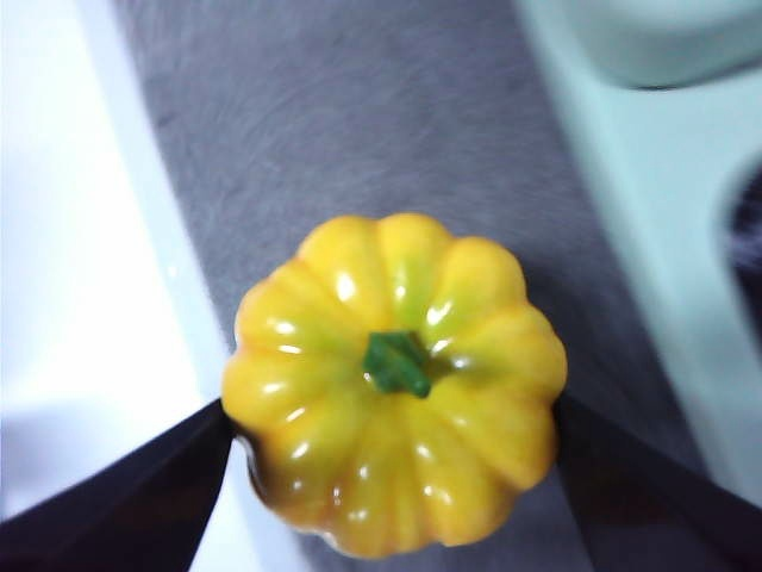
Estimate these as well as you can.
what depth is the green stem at ~0.099 meters
